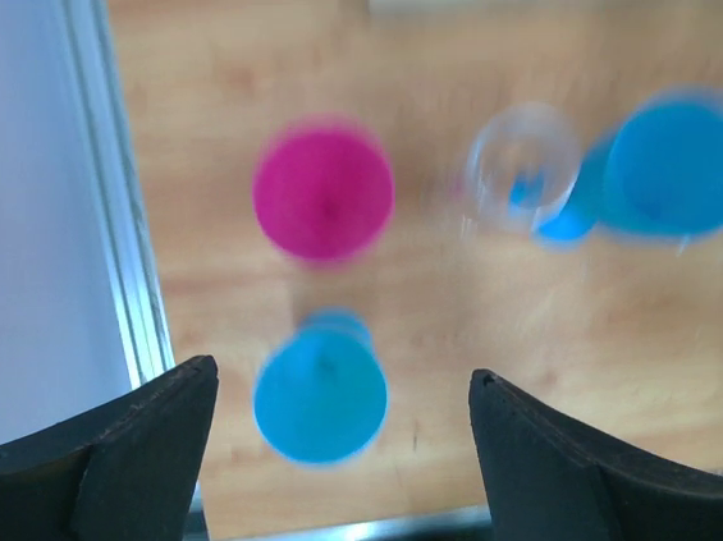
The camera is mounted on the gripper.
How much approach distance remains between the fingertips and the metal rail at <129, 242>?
Approximately 10.4 in.
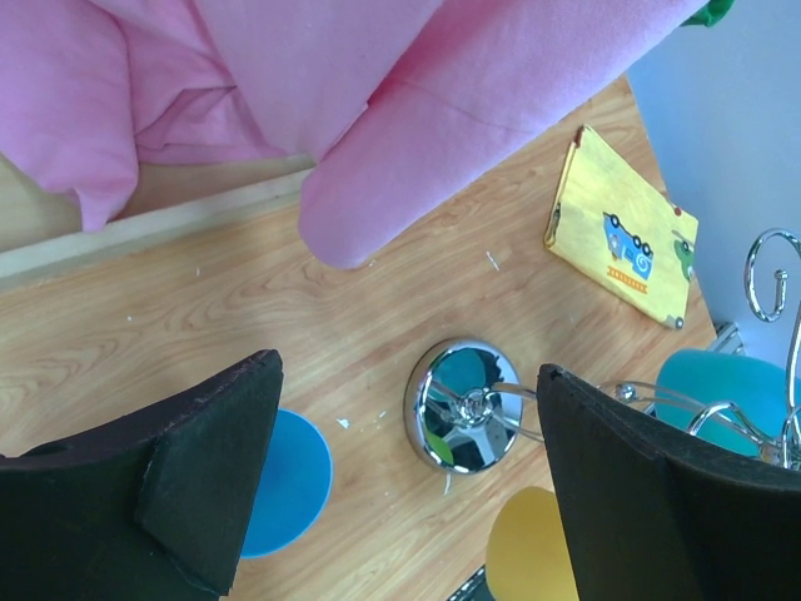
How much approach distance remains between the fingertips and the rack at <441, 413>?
Approximately 6.2 in.
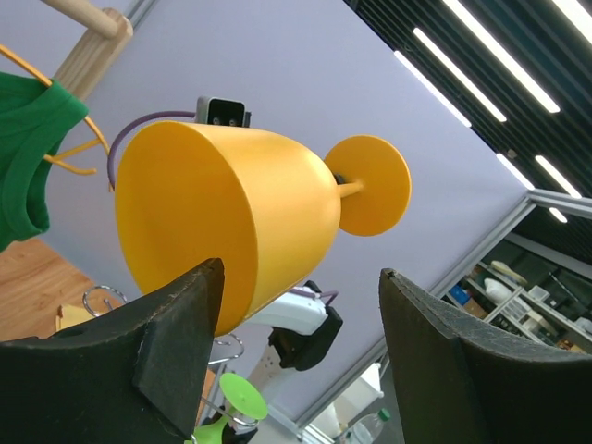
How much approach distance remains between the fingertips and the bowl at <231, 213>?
Approximately 0.6 in.
